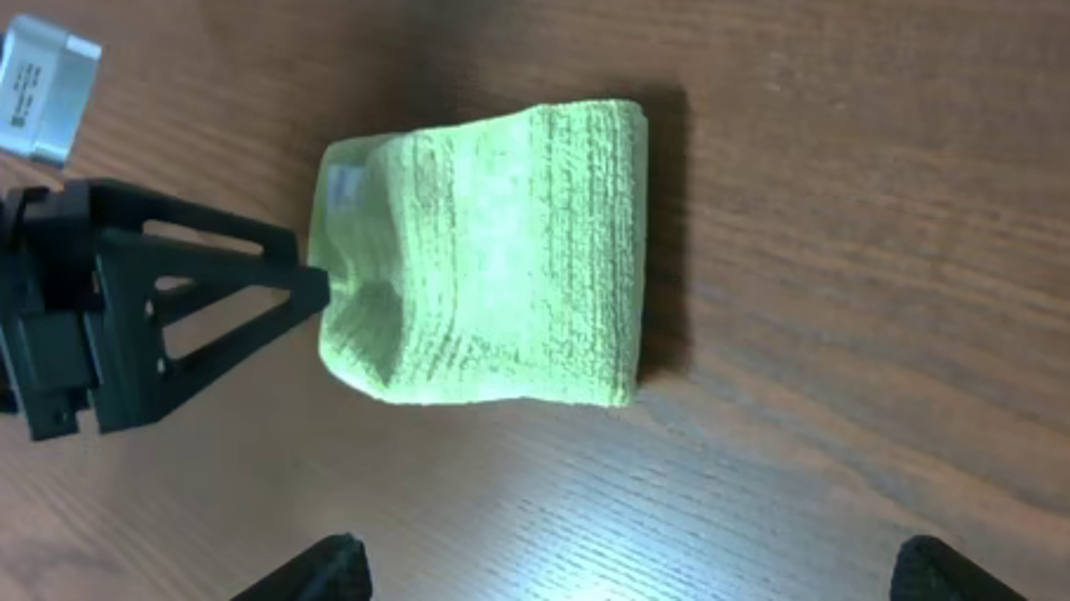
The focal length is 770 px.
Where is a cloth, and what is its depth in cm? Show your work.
Pixel: (479, 215)
Endpoints: (475, 402), (479, 124)
Span in the image = √((479 − 475)² + (402 − 124)²) = 278 px
Physical span ≈ 10.9 cm
Depth = focal length × physical span / span in the image = 770 × 10.9 / 278 = 30.2 cm
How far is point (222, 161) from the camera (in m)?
0.416
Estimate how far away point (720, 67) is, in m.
0.304
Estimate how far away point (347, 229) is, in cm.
33.6
